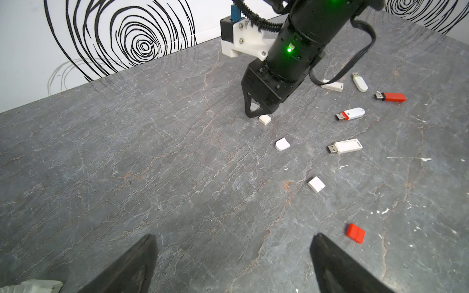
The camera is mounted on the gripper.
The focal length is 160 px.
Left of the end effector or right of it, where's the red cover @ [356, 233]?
right
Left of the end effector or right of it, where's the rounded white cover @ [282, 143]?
right
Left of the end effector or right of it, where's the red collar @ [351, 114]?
right
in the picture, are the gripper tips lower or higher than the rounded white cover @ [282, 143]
lower
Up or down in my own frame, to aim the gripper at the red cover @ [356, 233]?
down
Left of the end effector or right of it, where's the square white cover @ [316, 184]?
right
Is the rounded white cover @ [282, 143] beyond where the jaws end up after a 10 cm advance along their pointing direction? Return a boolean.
true
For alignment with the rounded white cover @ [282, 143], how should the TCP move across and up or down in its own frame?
right by 8.5 cm, down by 3.3 cm
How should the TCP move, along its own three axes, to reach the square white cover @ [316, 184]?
right by 12.4 cm, down by 6.7 cm, forward by 13.2 cm
